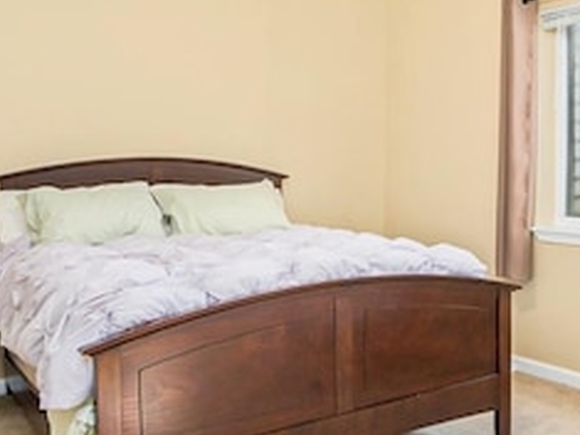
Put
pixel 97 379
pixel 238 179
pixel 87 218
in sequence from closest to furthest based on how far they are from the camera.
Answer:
pixel 97 379, pixel 87 218, pixel 238 179

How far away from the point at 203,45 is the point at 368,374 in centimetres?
261

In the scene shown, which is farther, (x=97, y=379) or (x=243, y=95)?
(x=243, y=95)

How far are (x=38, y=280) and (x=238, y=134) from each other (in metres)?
2.07

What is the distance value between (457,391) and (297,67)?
8.77ft

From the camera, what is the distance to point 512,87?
13.0ft

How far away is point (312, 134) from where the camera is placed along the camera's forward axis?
5.04 m

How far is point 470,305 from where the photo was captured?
2987 mm

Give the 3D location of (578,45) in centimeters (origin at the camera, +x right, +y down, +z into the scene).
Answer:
(159, -95, 393)

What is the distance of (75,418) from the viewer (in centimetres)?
230

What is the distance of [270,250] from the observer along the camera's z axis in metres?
3.21

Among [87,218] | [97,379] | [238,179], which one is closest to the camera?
[97,379]

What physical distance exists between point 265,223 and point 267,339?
5.58ft

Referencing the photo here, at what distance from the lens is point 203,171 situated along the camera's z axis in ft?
15.1

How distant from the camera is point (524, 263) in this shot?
4002mm

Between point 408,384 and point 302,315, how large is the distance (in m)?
0.56

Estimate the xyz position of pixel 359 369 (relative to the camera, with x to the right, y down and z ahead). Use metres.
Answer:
(0.26, 0.53, 2.73)

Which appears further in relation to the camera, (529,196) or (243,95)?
(243,95)

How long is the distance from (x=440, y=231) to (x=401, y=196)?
1.53 feet

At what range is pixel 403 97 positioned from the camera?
5.08m

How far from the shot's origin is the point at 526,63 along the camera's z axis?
156 inches

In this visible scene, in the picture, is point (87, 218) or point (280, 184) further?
point (280, 184)

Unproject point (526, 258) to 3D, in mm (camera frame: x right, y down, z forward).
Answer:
(1300, 223, 4013)
